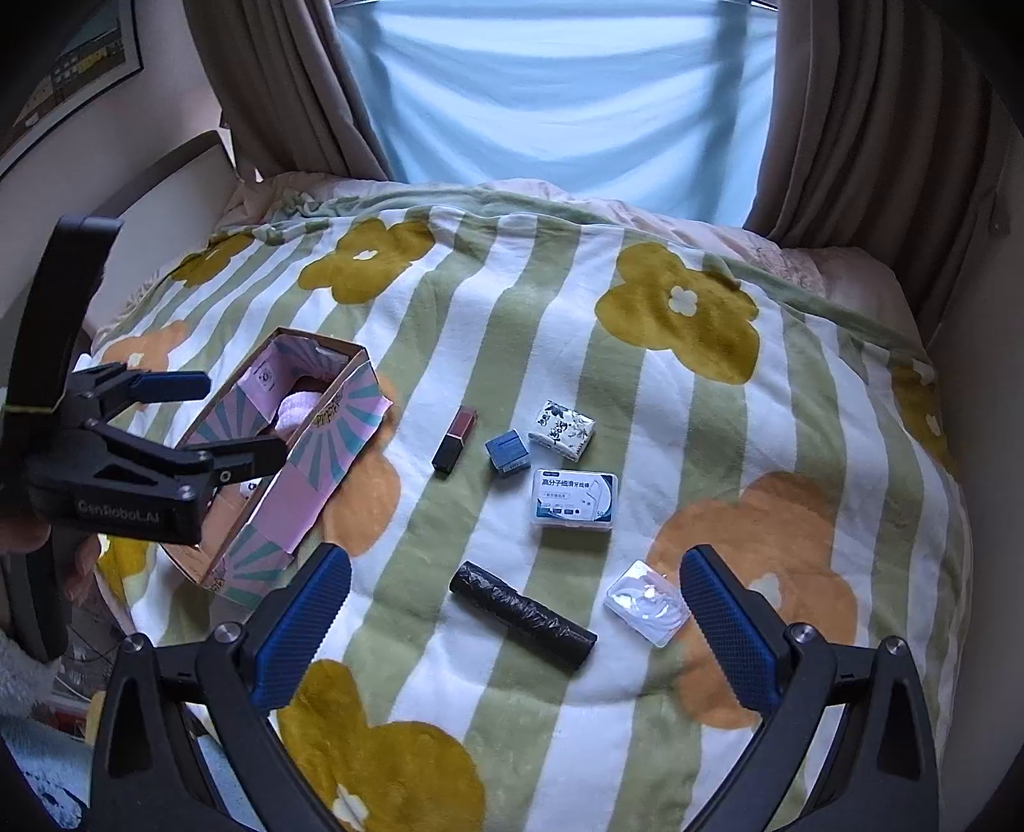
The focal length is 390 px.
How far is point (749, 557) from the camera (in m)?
0.326
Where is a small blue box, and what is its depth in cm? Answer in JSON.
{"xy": [506, 448], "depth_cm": 41.7}
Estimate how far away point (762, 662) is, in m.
0.063
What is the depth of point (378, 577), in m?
0.371
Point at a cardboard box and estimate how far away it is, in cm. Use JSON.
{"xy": [250, 536], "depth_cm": 31.2}
